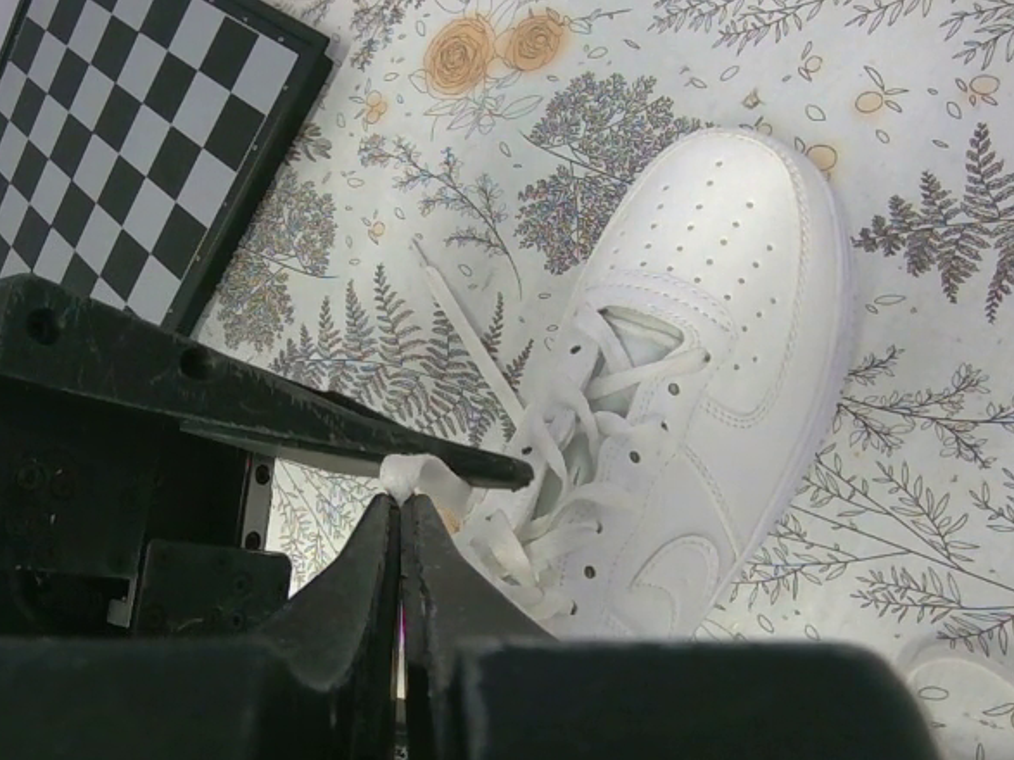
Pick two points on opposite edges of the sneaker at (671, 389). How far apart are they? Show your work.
True size ≈ 10.1 cm
Edges: (571, 302), (792, 495)
Size in pixels = sqrt((792 - 571)^2 + (495 - 302)^2) = 293 px
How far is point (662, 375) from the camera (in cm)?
23.4
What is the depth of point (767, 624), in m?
0.281
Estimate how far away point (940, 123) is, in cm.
26.2
